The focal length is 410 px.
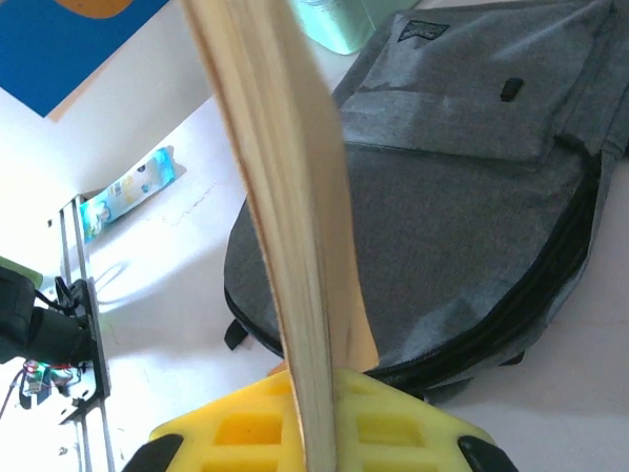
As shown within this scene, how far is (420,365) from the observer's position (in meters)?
0.260

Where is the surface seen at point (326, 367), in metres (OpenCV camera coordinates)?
(0.002, 0.019, 0.060)

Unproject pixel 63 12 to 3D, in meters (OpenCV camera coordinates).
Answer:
(-0.350, -0.312, 0.575)

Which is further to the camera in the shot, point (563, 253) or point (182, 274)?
point (182, 274)

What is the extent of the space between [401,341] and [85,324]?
0.435m

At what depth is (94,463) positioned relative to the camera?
42.7 cm

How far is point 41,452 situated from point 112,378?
118 mm

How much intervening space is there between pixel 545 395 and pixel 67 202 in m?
0.785

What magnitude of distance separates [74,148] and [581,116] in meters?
0.720

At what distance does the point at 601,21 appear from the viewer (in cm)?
34.0

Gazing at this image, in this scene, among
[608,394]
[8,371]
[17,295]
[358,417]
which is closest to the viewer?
[358,417]

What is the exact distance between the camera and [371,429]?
7.2 centimetres

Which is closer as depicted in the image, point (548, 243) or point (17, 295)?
point (548, 243)

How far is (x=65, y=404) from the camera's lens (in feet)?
1.583

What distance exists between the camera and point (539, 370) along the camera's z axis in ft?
0.925

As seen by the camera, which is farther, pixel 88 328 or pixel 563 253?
pixel 88 328

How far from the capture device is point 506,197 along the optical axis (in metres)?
0.314

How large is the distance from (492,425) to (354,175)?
0.785 ft

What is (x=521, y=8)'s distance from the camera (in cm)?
40.3

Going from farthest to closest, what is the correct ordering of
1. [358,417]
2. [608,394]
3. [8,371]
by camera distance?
[8,371] > [608,394] > [358,417]

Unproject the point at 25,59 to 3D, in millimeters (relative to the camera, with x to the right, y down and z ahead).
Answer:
(-411, -252, 587)

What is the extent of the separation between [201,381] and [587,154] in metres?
0.393

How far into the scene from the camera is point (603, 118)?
0.307 metres
